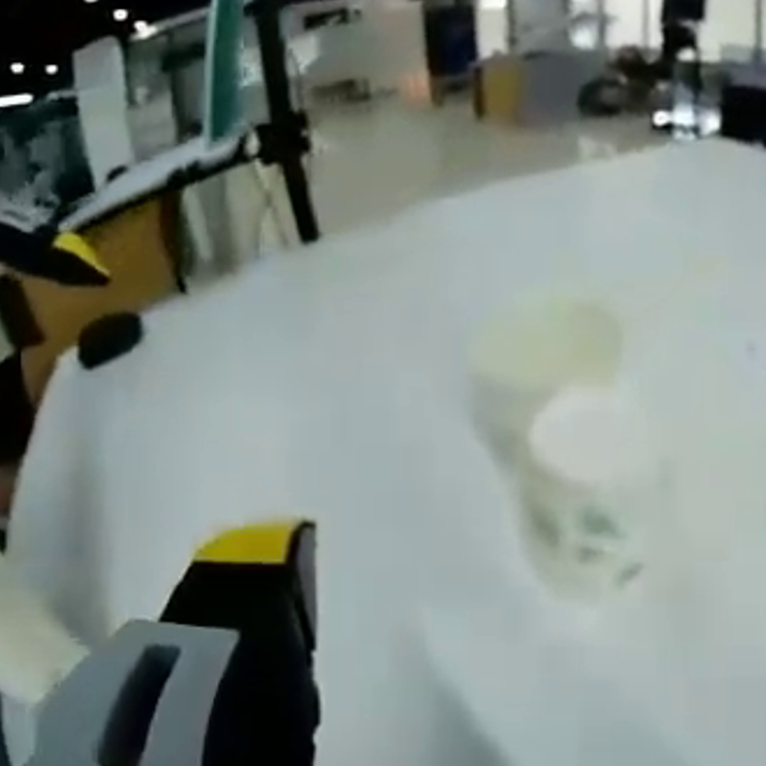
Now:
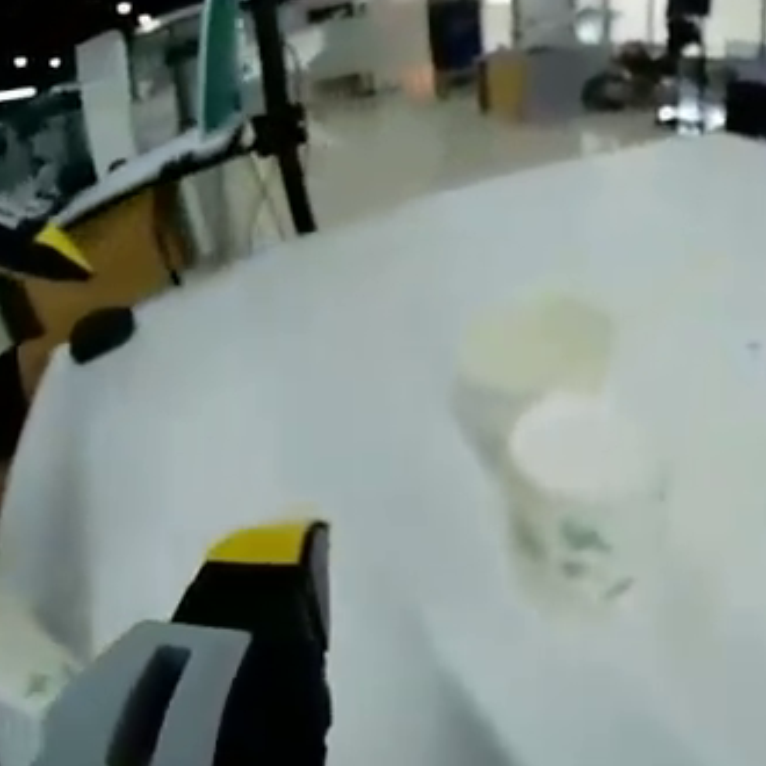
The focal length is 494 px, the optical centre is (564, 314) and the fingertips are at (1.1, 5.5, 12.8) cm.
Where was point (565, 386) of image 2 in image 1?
[578, 383]
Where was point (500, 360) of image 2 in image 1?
[511, 361]
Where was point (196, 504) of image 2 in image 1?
[205, 505]
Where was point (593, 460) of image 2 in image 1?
[607, 451]
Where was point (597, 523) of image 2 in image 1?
[612, 511]
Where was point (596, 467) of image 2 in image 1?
[611, 458]
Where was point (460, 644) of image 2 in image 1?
[457, 642]
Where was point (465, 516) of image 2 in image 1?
[479, 509]
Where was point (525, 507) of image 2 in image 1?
[542, 496]
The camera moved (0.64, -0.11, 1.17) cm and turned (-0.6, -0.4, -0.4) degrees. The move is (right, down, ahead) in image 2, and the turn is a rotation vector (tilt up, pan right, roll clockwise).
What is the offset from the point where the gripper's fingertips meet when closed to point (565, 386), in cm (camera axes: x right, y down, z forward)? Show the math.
In image 1: (578, 383)
Lens distortion: small
With the camera's turn undone = (578, 383) rotated by (0.6, 0.4, 0.4) degrees = (581, 378)
Parallax in x = 581 - 565 = 16 px
Pixels from centre = 581 - 564 = 17 px
Depth = (focal length * move right - pixels from centre * move ahead) / parallax = (494 * 0.64 - 17 * 1.17) / 16 = (316.16 - 19.89) / 16 = 296.27 / 16 = 18.5 cm
Right of the camera = (x - centre x) * depth / focal length = (565 - 564) * 18.5 / 494 = 0.0 cm
Down from the camera = (y - centre y) * depth / focal length = (386 - 314) * 18.5 / 494 = 2.7 cm
From the fingertips = (right, down, depth) - fingertips = (0.0, 2.7, 18.5) - (1.1, 5.5, 12.8) = (-1.1, -2.8, 5.7) cm
Is that point where the fingertips would close? no
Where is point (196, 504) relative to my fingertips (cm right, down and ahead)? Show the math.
In image 1: (205, 505)
Lens distortion: too large to triangulate
Depth by eye: about 21.1 cm
Right of the camera: about -21.4 cm
Down from the camera: about 11.1 cm
From the fingertips = (right, down, depth) - fingertips = (-21.4, 11.1, 21.1) - (1.1, 5.5, 12.8) = (-22.5, 5.6, 8.3) cm
Is that point where the fingertips would close? no
